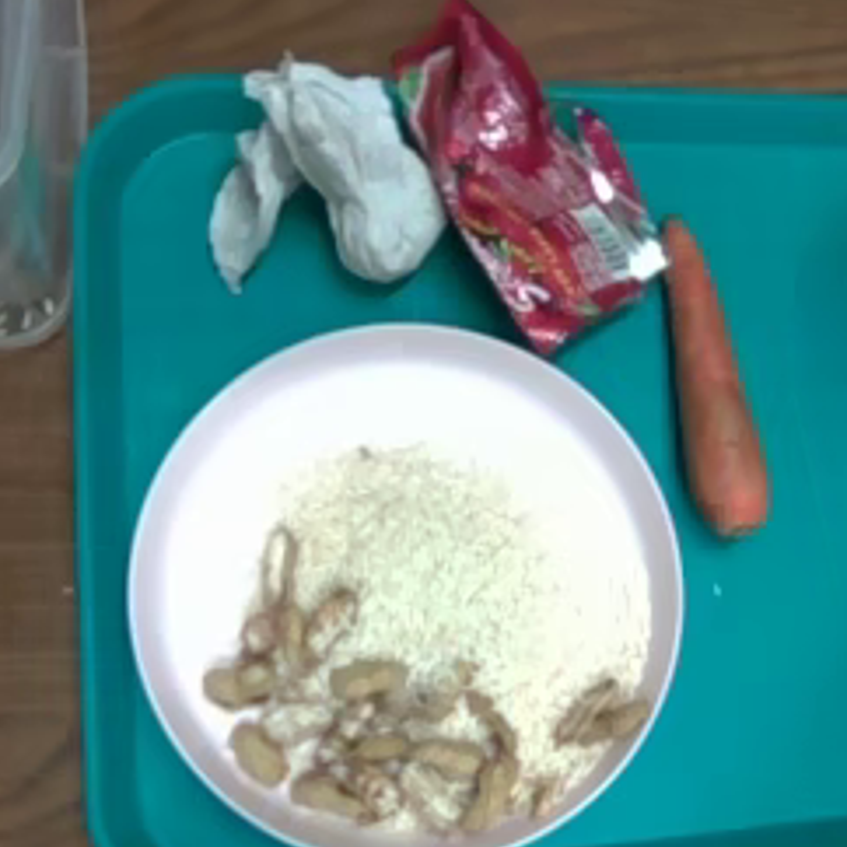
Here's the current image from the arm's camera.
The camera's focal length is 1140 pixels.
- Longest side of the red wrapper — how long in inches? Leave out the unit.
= 5
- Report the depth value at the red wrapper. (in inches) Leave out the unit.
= 17
